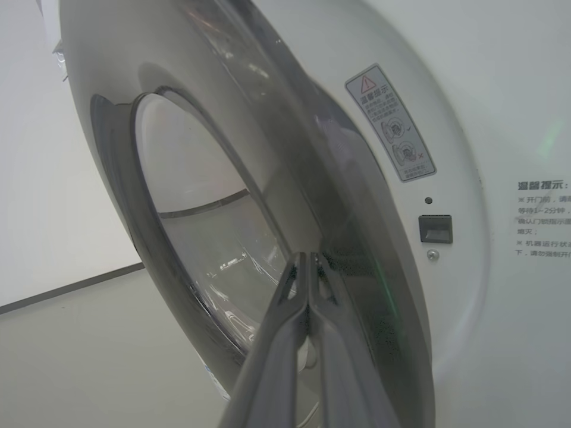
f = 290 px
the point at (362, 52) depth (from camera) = 18.4 cm.
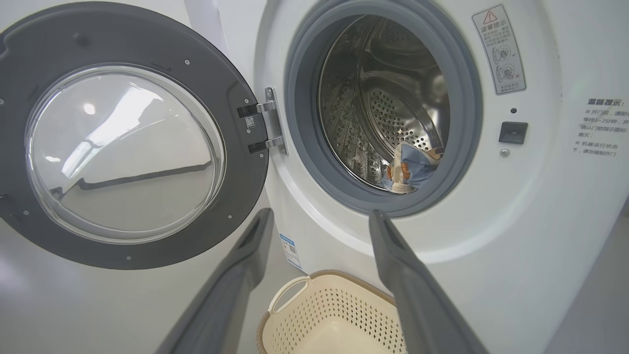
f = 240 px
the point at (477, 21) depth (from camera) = 22.3 cm.
